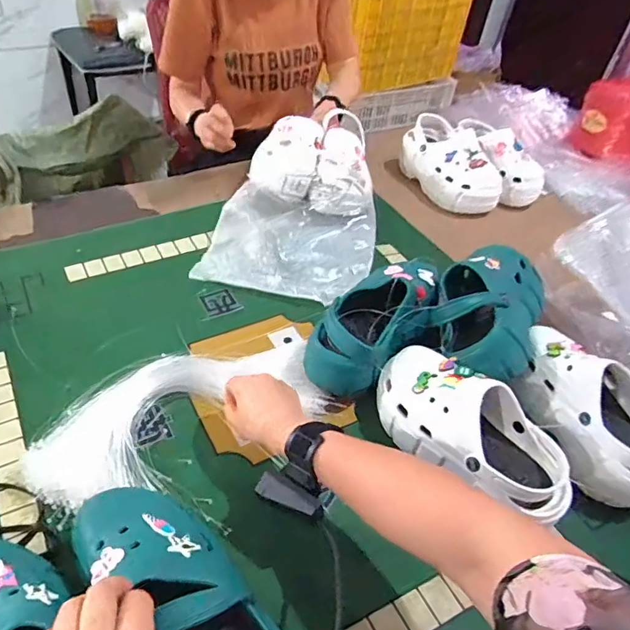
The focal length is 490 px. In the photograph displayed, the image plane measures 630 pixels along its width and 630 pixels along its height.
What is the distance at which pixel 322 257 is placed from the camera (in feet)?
2.794

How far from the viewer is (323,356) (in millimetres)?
620

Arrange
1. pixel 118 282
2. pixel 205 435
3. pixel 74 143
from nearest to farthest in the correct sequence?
pixel 205 435 < pixel 118 282 < pixel 74 143

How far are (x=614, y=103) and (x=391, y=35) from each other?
1.213 m

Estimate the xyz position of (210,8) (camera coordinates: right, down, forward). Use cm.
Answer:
(-21.1, -59.5, 104.1)

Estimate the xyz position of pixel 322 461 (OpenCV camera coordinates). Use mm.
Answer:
(6, 145, 467)

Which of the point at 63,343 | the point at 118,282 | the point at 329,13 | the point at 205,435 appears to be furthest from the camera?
the point at 329,13

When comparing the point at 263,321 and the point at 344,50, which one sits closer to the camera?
the point at 263,321

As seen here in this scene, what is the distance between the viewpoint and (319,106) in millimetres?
1093

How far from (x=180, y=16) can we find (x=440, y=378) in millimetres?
922

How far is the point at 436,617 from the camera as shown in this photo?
471mm

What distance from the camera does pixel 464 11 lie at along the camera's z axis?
7.137 ft

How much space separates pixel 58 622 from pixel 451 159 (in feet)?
3.268

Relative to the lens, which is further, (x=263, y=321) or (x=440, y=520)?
(x=263, y=321)

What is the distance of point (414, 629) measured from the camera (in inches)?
18.16

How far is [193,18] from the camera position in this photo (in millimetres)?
1060

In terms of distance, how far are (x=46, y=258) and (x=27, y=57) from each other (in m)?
2.099

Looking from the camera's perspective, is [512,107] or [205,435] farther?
[512,107]

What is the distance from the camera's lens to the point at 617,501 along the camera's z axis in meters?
0.575

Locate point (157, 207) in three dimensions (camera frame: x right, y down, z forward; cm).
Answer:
(-30.1, -19.6, 94.8)

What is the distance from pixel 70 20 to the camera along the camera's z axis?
2.342 metres

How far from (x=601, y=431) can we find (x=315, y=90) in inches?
37.66

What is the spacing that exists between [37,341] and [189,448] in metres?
0.285
